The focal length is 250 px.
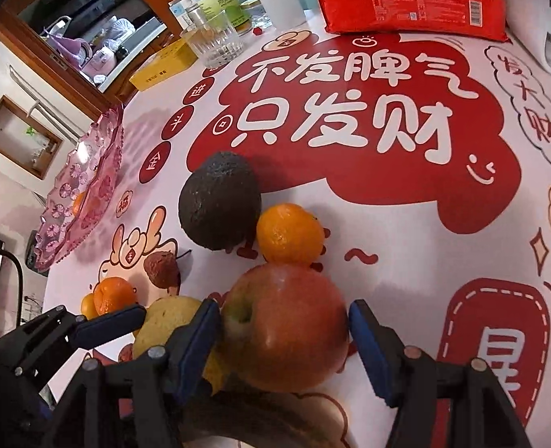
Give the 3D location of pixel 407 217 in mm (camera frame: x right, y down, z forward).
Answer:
(85, -5, 143)

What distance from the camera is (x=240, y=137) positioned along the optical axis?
0.233 metres

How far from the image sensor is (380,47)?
224mm

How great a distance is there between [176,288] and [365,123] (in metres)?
0.212

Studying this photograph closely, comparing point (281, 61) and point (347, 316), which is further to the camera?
point (281, 61)

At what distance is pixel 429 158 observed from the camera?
151mm

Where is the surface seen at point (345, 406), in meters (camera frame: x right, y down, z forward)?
(0.041, 0.108, 0.112)

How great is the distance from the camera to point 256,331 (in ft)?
0.305

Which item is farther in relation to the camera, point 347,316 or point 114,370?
point 347,316

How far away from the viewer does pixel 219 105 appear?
278 millimetres

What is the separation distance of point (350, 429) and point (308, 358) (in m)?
0.077

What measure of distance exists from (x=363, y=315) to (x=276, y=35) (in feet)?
1.393

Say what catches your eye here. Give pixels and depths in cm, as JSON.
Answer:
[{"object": "red apple", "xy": [288, 326], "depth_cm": 9.1}]

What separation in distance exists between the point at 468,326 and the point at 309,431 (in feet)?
0.364

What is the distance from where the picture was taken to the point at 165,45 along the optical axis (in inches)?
45.81

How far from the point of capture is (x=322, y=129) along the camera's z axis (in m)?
0.198

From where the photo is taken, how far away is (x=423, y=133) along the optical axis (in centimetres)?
16.1
